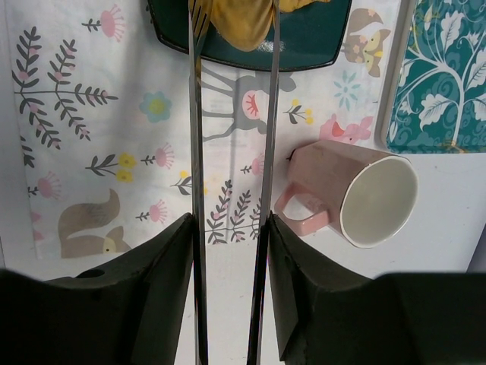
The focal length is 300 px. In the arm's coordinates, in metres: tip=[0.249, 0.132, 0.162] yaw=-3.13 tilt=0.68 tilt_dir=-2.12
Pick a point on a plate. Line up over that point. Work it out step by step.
Plate: pixel (313, 30)
Going straight down, the gripper lands at: (174, 156)
Gap right in the picture ~ 0.128 m
Gap up in the picture ~ 0.113 m
Picture right, in the arm's axes = (cos(yaw), sin(yaw)) = (cos(-3.13), sin(-3.13)) = (-1.000, -0.012)
Picture up, in the arm's axes = (-sin(yaw), cos(yaw)) = (0.012, -1.000)
Move = gap right * picture right + gap up * picture up = 0.128 * (-1.000, -0.012) + 0.113 * (0.012, -1.000) = (-0.127, -0.115) m
Target = tip + move = (0.249, 0.132) + (-0.127, -0.115) = (0.122, 0.017) m
Length of the move = sqrt((-0.127)**2 + (-0.115)**2) = 0.171 m
Lined up already (within 0.02 m)? 0.171 >= 0.02, so no
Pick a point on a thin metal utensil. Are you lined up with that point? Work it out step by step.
Thin metal utensil: pixel (201, 15)
Going straight down, the gripper lands at: (174, 156)
Gap right in the picture ~ 0.015 m
Gap up in the picture ~ 0.110 m
Picture right, in the arm's axes = (cos(yaw), sin(yaw)) = (cos(-3.13), sin(-3.13)) = (-1.000, -0.012)
Picture up, in the arm's axes = (-sin(yaw), cos(yaw)) = (0.012, -1.000)
Move = gap right * picture right + gap up * picture up = 0.015 * (-1.000, -0.012) + 0.110 * (0.012, -1.000) = (-0.014, -0.110) m
Target = tip + move = (0.249, 0.132) + (-0.014, -0.110) = (0.235, 0.022) m
Length of the move = sqrt((-0.014)**2 + (-0.110)**2) = 0.111 m
Lined up (within 0.02 m)? 0.111 >= 0.02, so no
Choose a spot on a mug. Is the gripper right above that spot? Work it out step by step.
Mug: pixel (378, 189)
Going straight down, the gripper lands at: (174, 156)
Gap right in the picture ~ 0.159 m
Gap up in the picture ~ -0.022 m
Picture right, in the arm's axes = (cos(yaw), sin(yaw)) = (cos(-3.13), sin(-3.13)) = (-1.000, -0.012)
Picture up, in the arm's axes = (-sin(yaw), cos(yaw)) = (0.012, -1.000)
Move = gap right * picture right + gap up * picture up = 0.159 * (-1.000, -0.012) + (-0.022) * (0.012, -1.000) = (-0.159, 0.020) m
Target = tip + move = (0.249, 0.132) + (-0.159, 0.020) = (0.090, 0.152) m
Length of the move = sqrt((-0.159)**2 + 0.020**2) = 0.160 m
Lined up (within 0.02 m)? 0.160 >= 0.02, so no
